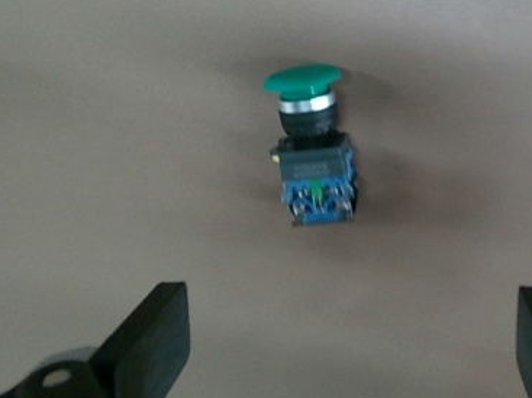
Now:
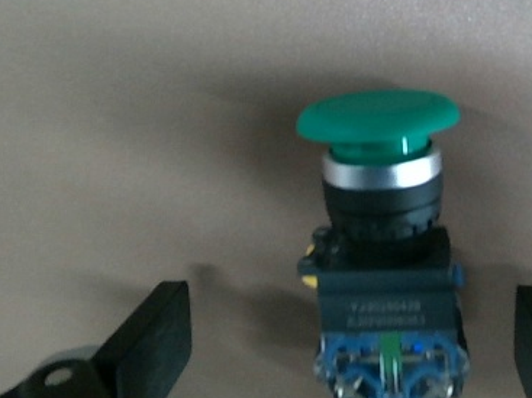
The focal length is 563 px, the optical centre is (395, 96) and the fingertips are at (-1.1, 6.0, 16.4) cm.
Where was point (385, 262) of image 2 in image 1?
[311, 146]
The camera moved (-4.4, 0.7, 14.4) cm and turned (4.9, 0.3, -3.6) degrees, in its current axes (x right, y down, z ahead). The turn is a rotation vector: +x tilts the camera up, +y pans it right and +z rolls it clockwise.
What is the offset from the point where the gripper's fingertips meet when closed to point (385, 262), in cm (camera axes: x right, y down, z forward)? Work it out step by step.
Same point in image 1: (311, 146)
Lens distortion: small
With the camera's turn undone = (311, 146) rotated by (-4.9, -0.3, 3.6) degrees = (303, 189)
Shift in x = 303 − 385 = -82 px
Pixels from centre = 303 − 395 = -92 px
Depth = (focal length × move right − pixels from centre × move ahead) ÷ shift = (563 × (-4.4) − (-92) × 14.4) ÷ (-82) = (-2477.2 − (-1324.8)) ÷ (-82) = -1152.4 ÷ (-82) = 14.1 cm
Right of the camera = (x − centre x) × depth ÷ focal length = (385 − 395) × 14.1 ÷ 563 = -0.3 cm
Down from the camera = (y − centre y) × depth ÷ focal length = (262 − 96) × 14.1 ÷ 563 = 4.2 cm
From the fingertips = (right, down, depth) − fingertips = (-0.3, 4.2, 14.1) − (-1.1, 6.0, 16.4) = (0.8, -1.8, -2.3) cm
Between the fingers? no
